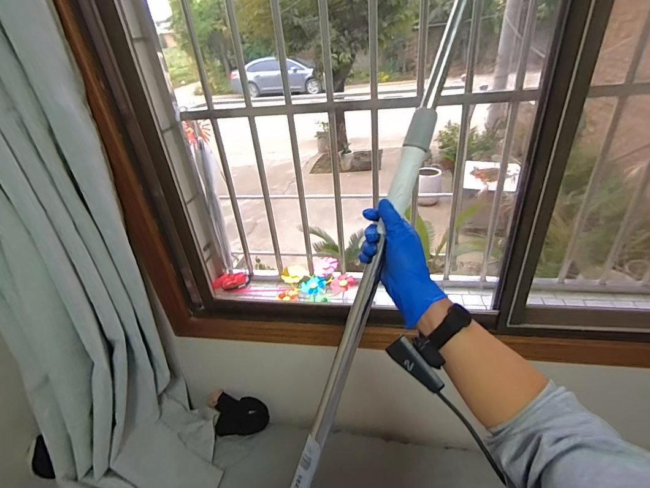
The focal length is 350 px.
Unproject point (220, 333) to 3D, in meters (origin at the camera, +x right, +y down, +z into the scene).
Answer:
(-0.375, 0.322, 1.243)

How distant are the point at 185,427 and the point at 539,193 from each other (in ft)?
4.40

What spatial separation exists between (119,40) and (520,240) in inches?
41.66

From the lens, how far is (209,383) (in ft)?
4.72

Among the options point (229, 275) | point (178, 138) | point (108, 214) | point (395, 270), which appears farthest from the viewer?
point (229, 275)

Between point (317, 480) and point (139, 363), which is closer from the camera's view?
point (139, 363)

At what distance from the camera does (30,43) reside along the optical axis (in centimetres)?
66.3

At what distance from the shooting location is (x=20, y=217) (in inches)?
27.46

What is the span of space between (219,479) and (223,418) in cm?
19.1

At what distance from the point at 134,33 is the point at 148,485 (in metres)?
1.35

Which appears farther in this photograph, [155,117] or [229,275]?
[229,275]

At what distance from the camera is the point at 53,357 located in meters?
0.85

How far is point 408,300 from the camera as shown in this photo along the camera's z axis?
413mm

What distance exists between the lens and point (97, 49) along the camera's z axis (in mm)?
791

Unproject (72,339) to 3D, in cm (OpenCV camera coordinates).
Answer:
(-60.8, 23.1, 83.5)

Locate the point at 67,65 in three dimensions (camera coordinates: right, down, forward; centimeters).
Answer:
(-54.0, -37.3, 72.6)

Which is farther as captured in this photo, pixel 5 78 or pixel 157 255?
pixel 157 255

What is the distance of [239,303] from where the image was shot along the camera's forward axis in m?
1.17

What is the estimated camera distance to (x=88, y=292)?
0.85 meters

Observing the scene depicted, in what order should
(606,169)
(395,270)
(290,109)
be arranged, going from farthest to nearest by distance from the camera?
(606,169), (290,109), (395,270)

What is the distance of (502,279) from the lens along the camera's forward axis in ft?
3.15

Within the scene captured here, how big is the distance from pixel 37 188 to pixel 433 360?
0.83 m

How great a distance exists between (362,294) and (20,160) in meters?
0.73
